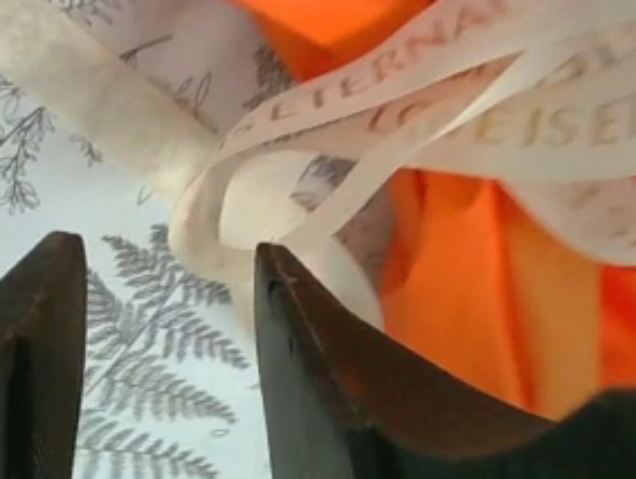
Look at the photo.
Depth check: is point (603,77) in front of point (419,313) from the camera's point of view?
Yep
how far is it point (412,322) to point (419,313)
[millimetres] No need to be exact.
4
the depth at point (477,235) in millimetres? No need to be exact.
240
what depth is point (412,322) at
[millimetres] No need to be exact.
257
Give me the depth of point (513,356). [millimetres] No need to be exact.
248
